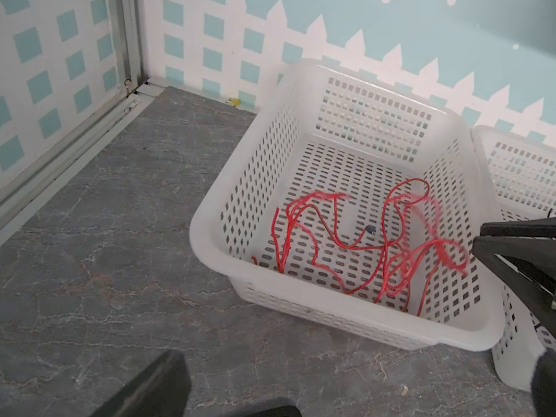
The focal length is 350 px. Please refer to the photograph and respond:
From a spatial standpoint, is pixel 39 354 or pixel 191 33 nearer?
pixel 39 354

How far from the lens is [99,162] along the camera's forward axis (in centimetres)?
45.9

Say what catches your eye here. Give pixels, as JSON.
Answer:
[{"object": "red cables", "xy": [354, 245]}]

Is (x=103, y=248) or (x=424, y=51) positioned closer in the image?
(x=103, y=248)

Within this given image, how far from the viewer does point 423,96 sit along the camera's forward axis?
0.51 metres

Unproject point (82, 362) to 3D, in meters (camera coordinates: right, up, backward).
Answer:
(-0.144, -0.109, -0.326)

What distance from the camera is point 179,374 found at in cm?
10.1

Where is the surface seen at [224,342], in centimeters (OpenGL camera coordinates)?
(-4.2, -11.0, -34.4)

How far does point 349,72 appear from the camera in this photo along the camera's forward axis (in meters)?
0.49

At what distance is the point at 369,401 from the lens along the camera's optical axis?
321 millimetres

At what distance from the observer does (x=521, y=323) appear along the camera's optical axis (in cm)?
26.4

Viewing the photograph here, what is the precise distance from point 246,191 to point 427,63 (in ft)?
1.09

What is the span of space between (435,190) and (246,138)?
0.26 m

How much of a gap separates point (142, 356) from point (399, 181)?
368 millimetres

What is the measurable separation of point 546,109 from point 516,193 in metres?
0.13

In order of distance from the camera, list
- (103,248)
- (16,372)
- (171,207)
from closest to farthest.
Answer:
1. (16,372)
2. (103,248)
3. (171,207)

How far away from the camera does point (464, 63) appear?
0.46 m

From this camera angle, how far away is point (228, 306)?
36.5 cm
